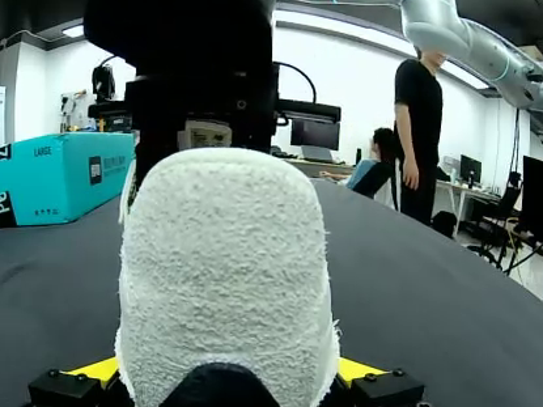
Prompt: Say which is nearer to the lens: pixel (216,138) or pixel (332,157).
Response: pixel (216,138)

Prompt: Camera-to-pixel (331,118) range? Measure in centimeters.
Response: 13.6 centimetres

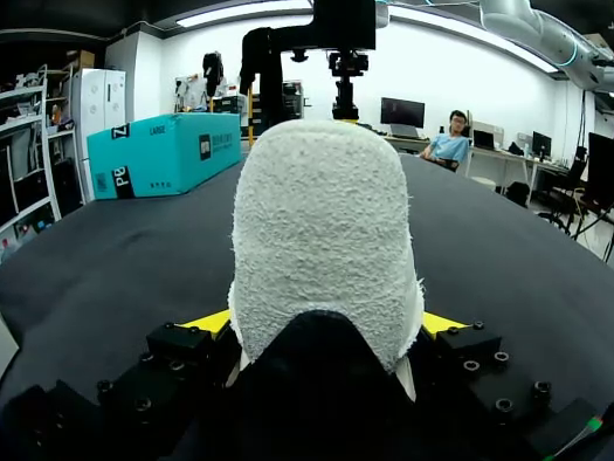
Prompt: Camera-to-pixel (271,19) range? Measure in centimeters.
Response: 244.2 centimetres

